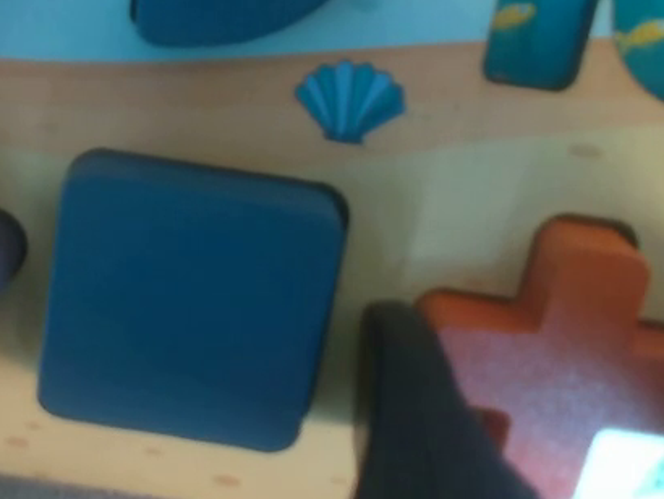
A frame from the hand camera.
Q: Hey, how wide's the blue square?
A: 33 mm.
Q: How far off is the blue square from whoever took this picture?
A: 114 mm.
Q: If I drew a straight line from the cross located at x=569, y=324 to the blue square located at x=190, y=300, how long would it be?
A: 44 mm.
